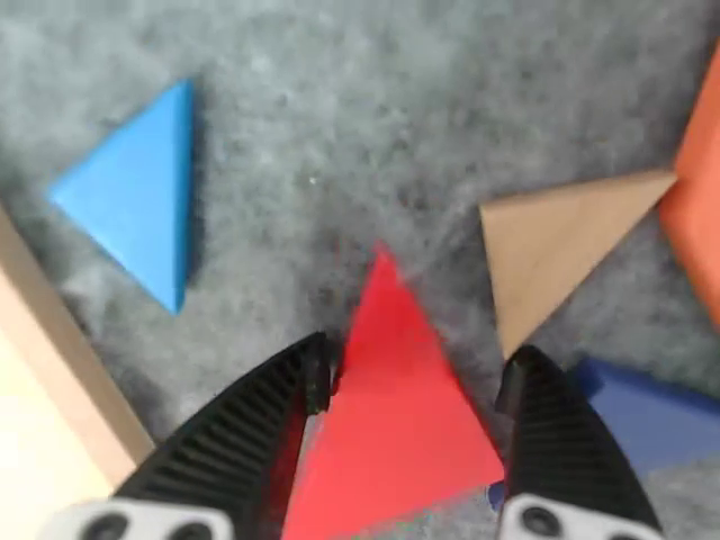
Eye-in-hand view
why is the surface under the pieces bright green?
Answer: It isn't green, the surface is a mottled grey.
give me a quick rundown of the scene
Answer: Two black ridged gripper fingers are on either side of a red triangle on a mottled grey surface. Light blue, tan and dark blue pieces lie around it, with part of an orange piece at the right edge. A pale, tan-edged object is partly visible at the lower left.
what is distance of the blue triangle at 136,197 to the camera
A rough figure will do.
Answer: 0.10 meters
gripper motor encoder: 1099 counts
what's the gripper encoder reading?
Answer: 1099 counts
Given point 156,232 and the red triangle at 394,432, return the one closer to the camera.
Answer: point 156,232
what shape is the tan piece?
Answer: a triangle
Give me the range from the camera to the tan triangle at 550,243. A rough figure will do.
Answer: 0.10 meters
